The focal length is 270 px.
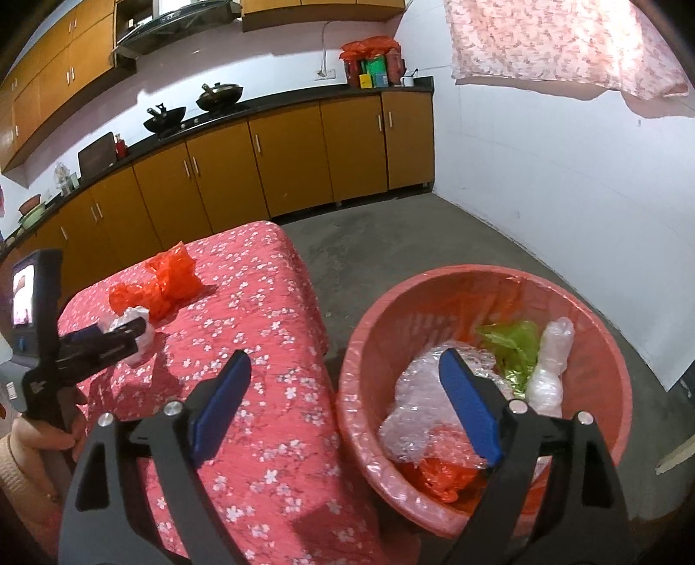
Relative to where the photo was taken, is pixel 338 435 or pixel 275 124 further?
pixel 275 124

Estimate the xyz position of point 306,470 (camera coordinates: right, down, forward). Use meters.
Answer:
(-0.025, 0.118, 0.139)

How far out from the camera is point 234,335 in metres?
0.242

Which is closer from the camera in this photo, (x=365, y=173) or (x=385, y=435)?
(x=385, y=435)

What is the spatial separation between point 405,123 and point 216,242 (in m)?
1.516

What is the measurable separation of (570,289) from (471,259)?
0.513 metres

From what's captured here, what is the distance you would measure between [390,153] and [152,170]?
4.849ft

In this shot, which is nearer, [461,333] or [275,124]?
[461,333]

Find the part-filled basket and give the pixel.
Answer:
(608, 361)

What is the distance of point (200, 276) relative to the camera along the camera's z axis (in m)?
0.338

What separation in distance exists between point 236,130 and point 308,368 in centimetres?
146.8

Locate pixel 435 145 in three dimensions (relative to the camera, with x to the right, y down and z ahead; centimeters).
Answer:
(60.5, -94.6, 157.2)

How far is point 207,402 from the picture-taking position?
0.238ft

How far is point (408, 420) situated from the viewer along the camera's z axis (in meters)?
0.201

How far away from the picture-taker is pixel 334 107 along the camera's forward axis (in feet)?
4.224

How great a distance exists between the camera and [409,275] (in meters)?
1.104

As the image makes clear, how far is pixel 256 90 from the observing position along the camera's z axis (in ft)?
4.881

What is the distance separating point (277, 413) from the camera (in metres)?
0.174
